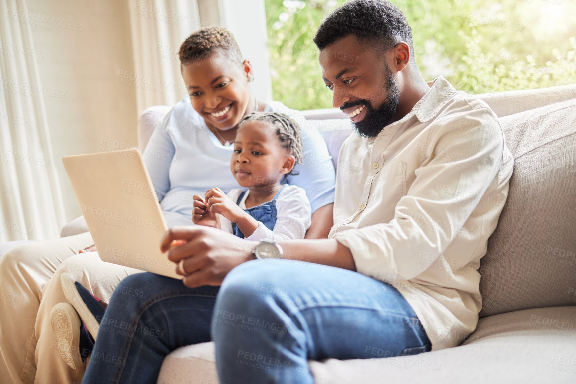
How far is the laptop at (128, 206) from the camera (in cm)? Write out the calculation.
Endpoints: (64, 157), (180, 278)
Actual span ≈ 37.4 cm
Apparent span = √((180 - 64)² + (278 - 157)²) = 168 px
Focal length ≈ 410 px
Distance from the camera = focal length × actual span / apparent span = 410 × 37.4 / 168 = 91.3 cm
